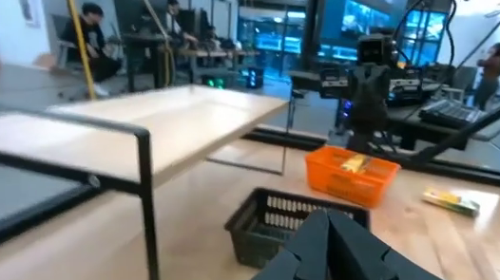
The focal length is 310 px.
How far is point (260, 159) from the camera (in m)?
0.695
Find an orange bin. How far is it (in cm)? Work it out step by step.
Location: (357, 187)
Edges: (306, 164), (386, 186)
Apparent size = sqrt((386 - 306)**2 + (186 - 164)**2) = 83 px
True size ~ 14.6 cm
Distance = focal length * true size / apparent size = 310 * 14.6 / 83 = 54.5 cm
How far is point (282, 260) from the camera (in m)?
0.069
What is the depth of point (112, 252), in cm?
35.9
